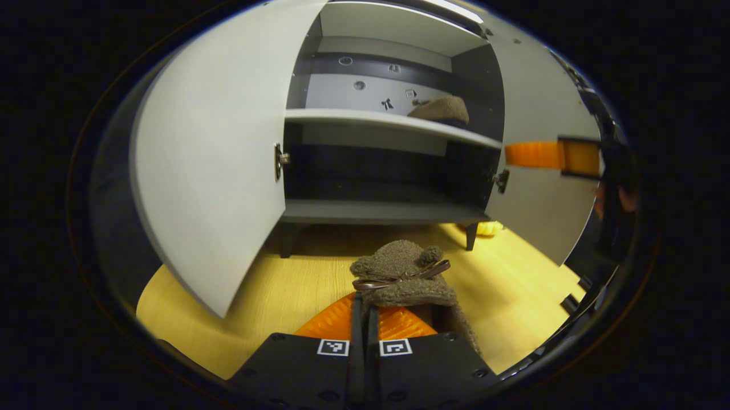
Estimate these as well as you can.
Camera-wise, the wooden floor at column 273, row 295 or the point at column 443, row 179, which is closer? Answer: The wooden floor at column 273, row 295
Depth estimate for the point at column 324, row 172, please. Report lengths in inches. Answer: 22.0 inches
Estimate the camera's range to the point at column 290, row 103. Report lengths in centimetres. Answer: 31.3 centimetres
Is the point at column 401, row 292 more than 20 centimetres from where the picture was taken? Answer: No
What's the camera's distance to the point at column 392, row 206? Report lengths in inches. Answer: 14.9 inches
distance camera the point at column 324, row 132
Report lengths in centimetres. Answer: 50.3 centimetres
